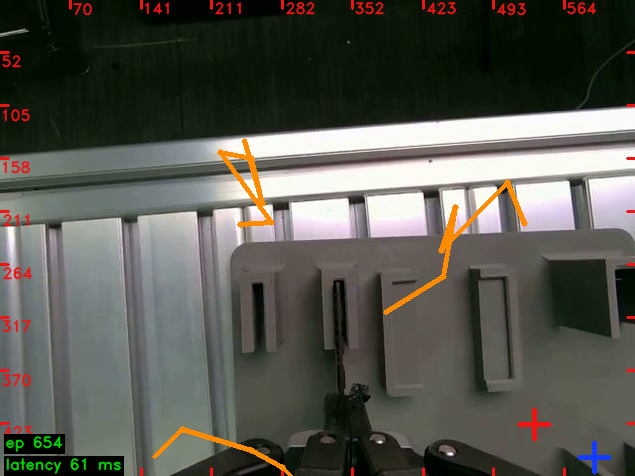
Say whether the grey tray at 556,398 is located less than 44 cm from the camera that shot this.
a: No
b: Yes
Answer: b: Yes
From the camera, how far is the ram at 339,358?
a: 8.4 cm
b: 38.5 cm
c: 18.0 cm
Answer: c: 18.0 cm
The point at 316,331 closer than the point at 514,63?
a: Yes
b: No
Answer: a: Yes
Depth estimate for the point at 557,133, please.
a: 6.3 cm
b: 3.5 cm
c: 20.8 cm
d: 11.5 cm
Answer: c: 20.8 cm
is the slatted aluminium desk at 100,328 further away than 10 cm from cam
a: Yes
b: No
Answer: a: Yes
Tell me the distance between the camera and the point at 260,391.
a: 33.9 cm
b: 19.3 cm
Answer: b: 19.3 cm
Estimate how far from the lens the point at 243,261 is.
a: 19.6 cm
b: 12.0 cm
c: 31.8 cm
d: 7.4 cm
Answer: a: 19.6 cm
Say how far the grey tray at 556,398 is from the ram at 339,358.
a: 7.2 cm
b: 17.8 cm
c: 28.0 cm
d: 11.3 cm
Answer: d: 11.3 cm
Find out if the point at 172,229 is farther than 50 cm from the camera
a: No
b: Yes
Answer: a: No
